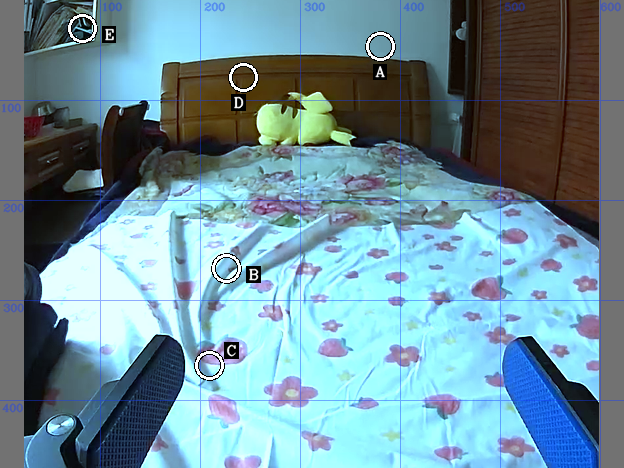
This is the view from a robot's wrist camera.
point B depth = 0.9 m
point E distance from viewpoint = 2.9 m
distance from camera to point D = 2.9 m
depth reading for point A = 3.1 m
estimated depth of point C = 0.6 m
